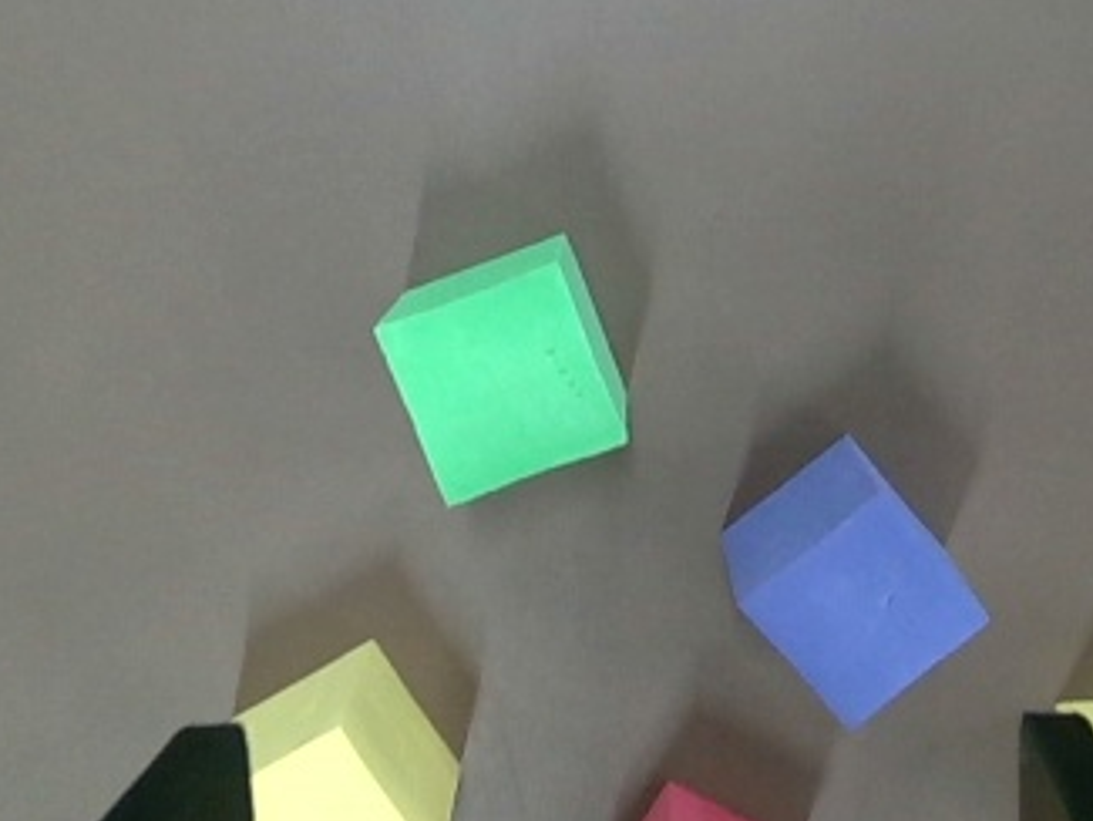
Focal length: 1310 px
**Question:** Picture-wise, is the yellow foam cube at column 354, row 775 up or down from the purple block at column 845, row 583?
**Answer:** Down.

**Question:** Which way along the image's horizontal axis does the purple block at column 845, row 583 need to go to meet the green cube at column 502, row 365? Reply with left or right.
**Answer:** Left.

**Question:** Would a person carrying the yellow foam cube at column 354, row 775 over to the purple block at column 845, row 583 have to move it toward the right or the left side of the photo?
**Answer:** Right.

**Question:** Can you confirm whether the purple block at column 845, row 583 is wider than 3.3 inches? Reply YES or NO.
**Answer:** NO.

